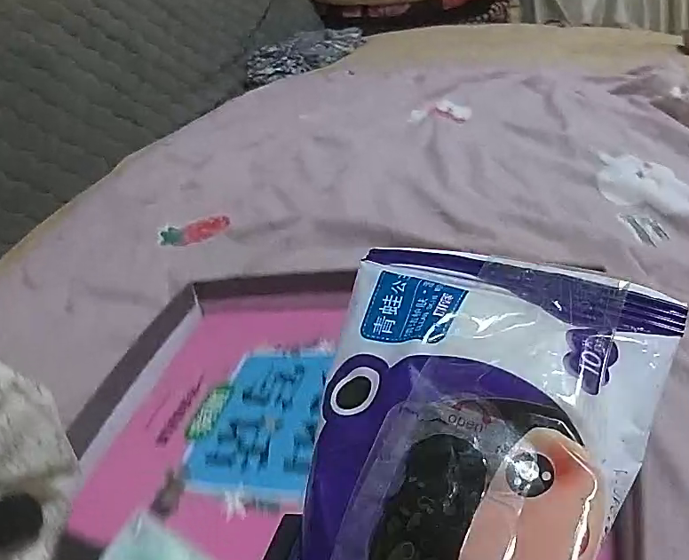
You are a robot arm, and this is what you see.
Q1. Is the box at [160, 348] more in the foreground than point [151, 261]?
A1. Yep.

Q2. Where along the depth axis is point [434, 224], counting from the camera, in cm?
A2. 44.8 centimeters.

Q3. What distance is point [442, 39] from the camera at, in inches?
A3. 53.2 inches.

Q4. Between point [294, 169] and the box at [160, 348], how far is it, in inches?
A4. 11.6 inches.

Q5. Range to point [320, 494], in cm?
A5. 9.7 centimeters.

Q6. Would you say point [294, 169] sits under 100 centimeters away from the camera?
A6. Yep.

